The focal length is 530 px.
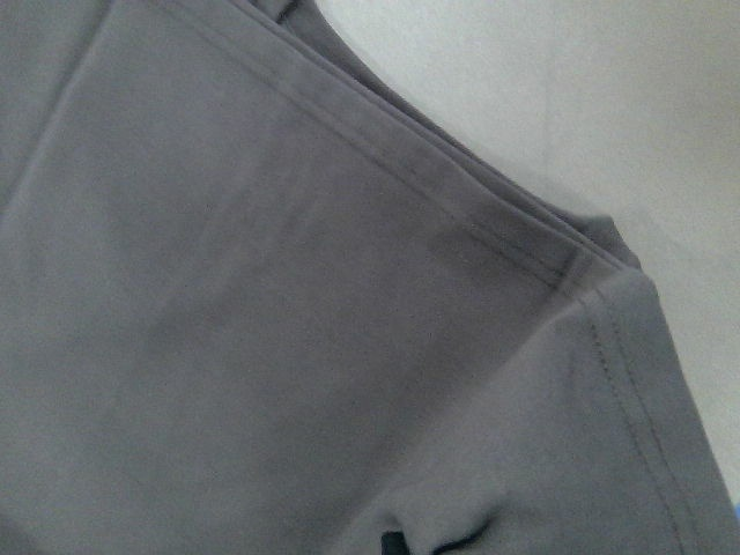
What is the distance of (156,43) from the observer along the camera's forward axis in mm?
260

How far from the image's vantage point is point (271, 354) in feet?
0.85

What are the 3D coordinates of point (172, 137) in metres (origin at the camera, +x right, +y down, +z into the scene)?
(-0.098, -0.068, 0.263)

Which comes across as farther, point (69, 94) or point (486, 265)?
point (69, 94)

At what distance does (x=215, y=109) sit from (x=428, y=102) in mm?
102

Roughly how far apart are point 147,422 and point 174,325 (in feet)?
0.18

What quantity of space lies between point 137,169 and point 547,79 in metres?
0.20

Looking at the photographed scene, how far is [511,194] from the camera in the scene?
231 millimetres

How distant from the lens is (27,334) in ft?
0.95

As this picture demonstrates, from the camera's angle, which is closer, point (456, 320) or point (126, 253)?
point (456, 320)

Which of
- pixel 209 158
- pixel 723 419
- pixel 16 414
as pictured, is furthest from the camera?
pixel 16 414

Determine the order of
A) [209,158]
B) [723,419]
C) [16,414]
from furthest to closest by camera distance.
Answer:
[16,414]
[209,158]
[723,419]

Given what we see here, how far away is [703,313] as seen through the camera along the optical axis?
0.22m

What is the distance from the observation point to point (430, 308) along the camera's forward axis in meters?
0.24

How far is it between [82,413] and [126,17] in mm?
205

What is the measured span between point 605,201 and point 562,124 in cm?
3.7

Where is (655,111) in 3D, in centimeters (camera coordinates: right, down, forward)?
(11.5, -6.7, 21.7)

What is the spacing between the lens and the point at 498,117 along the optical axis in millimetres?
231

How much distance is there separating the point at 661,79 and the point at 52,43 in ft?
0.95

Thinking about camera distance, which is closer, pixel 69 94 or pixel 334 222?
pixel 334 222

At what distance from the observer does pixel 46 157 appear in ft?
0.92

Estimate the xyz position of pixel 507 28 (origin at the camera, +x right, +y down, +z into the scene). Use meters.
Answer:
(0.058, -0.105, 0.228)

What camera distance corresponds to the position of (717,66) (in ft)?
0.69
